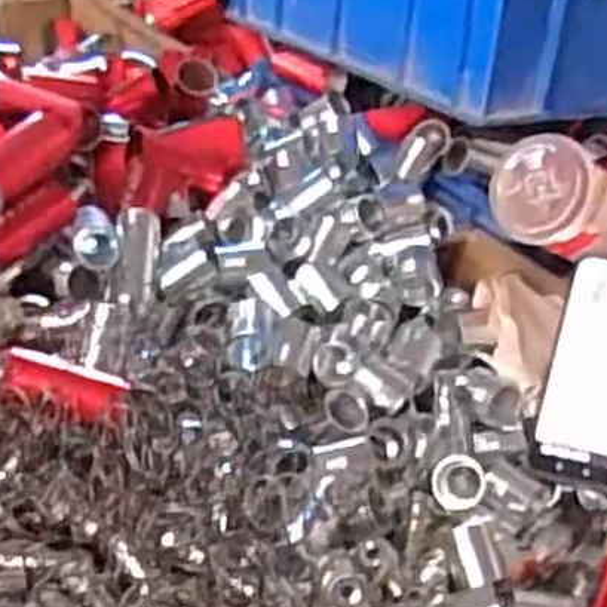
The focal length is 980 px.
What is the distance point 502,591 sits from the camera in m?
0.52

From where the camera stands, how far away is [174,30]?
3.249 feet

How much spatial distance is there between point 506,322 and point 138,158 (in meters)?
0.26

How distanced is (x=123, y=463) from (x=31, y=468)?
0.144 feet

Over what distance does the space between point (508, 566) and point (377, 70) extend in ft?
1.41

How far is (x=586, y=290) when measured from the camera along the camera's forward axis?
63.7 cm

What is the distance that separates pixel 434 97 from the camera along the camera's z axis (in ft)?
2.42

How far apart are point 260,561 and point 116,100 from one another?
40.7 cm

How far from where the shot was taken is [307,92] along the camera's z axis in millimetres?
866

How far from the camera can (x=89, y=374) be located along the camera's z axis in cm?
49.4

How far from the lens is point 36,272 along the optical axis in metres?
0.58

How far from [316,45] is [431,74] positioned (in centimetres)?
15.2

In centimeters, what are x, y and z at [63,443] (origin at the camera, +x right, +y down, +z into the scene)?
(-11.8, 6.9, 48.6)

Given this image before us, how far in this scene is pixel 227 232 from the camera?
0.69 meters

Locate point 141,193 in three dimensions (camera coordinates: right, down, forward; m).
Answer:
(-0.101, -0.068, 0.627)

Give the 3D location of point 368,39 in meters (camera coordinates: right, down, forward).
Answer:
(0.053, -0.211, 0.805)

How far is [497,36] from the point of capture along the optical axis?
68.8 cm
